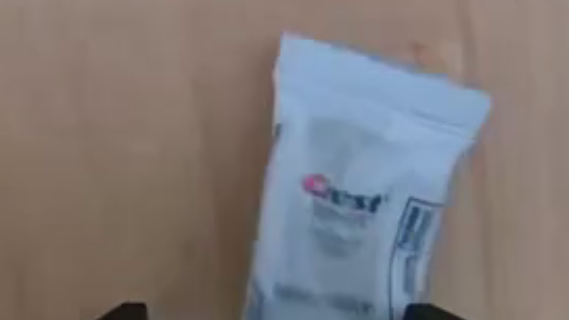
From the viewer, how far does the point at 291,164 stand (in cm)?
10.8

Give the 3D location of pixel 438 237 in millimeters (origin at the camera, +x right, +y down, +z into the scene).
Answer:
(28, 14, 127)

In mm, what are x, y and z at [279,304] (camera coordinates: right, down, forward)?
(-1, 23, 105)

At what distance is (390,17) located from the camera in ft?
0.387

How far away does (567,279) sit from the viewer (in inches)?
5.36

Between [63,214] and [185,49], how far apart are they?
0.108ft

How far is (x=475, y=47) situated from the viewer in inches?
4.85

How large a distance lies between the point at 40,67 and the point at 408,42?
6.1cm

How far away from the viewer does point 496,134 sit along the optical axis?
0.127m

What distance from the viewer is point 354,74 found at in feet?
0.366

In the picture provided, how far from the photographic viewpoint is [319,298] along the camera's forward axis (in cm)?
10.6

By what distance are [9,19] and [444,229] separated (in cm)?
8.2

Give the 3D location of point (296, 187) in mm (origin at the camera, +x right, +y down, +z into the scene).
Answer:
(2, 4, 108)

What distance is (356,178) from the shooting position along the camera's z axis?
0.110 m

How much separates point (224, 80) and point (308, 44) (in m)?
0.014

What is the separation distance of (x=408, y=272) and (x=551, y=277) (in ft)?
0.123

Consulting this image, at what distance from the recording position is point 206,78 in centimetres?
11.0

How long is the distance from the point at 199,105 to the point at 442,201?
44 millimetres
